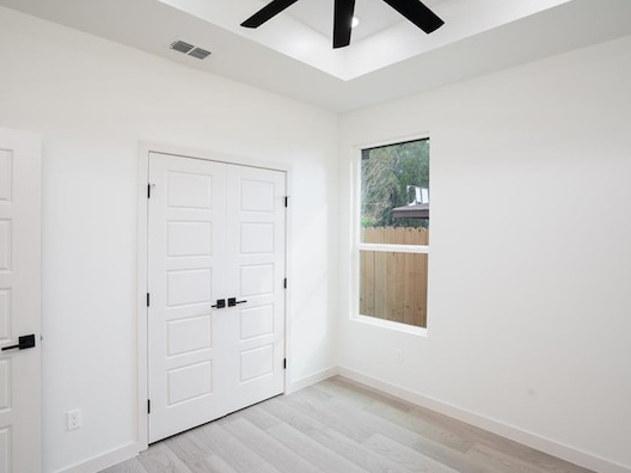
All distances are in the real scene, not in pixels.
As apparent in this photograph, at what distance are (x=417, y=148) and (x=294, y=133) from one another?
1.20 meters

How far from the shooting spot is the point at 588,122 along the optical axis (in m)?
2.50

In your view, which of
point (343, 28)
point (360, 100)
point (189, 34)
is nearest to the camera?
point (343, 28)

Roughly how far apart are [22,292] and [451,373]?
123 inches

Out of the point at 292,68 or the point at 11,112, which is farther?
the point at 292,68

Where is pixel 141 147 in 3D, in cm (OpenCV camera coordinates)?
(-123, -63, 262)

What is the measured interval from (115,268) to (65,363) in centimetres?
64

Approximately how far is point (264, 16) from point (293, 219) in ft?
6.65

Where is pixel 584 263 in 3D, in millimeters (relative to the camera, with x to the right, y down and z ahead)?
(1845, 183, 2532)

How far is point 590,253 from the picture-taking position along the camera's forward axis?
251 cm

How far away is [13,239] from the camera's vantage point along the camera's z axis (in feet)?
6.70

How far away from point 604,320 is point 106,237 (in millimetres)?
3363

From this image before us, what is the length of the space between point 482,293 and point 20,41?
3573 millimetres

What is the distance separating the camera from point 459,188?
3.15 metres

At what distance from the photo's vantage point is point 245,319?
3.28 m

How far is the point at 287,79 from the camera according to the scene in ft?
10.2

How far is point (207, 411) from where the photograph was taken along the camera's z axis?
3.03 m

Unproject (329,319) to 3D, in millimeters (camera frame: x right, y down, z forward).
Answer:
(150, 903, 4062)

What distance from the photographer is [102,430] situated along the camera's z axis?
2492mm

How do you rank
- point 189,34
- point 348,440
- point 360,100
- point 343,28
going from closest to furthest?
point 343,28
point 189,34
point 348,440
point 360,100

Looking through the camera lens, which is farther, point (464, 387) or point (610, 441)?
point (464, 387)

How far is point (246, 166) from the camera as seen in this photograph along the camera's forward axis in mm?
3235

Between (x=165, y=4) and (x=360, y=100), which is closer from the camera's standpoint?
(x=165, y=4)
